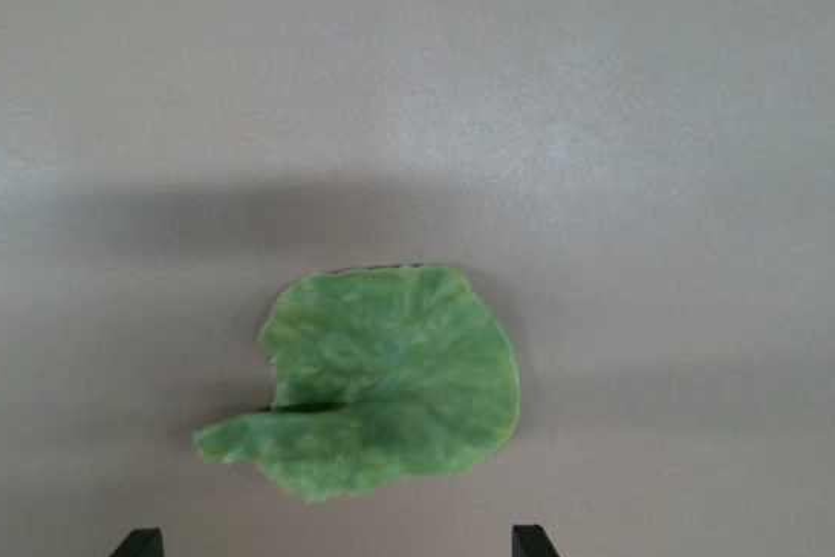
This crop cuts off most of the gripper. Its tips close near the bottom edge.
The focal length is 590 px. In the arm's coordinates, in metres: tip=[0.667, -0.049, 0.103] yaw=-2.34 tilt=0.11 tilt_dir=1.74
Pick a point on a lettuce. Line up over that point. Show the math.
Lettuce: at (380, 381)
Spot straight below the gripper: (367, 402)
Offset right in the image ≈ 0.005 m
Offset up in the image ≈ 0.009 m
Image right, in the arm's axes = (cos(yaw), sin(yaw)) = (cos(-2.34), sin(-2.34)) = (-0.696, -0.718)
Image up, in the arm's axes = (-sin(yaw), cos(yaw)) = (0.718, -0.696)
Move = offset right × image right + offset up × image up = 0.005 × (-0.696, -0.718) + 0.009 × (0.718, -0.696) = (0.003, -0.010) m
New position = tip + move = (0.667, -0.049) + (0.003, -0.010) = (0.670, -0.059) m
Distance to move = √(0.003² + (-0.010)²) = 0.010 m
Lined up to begin with (within 0.02 m)? 0.010 < 0.02, so yes
